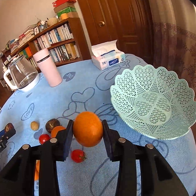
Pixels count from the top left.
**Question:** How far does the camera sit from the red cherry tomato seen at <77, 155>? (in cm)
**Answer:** 14.5 cm.

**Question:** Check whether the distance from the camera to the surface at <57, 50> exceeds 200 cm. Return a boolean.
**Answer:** False

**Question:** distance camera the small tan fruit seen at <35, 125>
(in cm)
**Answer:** 21.4 cm.

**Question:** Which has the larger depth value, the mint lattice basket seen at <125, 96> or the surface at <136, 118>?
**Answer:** The mint lattice basket seen at <125, 96>.

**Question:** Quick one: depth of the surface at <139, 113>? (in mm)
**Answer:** 208 mm.

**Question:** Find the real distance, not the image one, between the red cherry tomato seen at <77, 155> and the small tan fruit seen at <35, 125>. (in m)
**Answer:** 0.158 m.

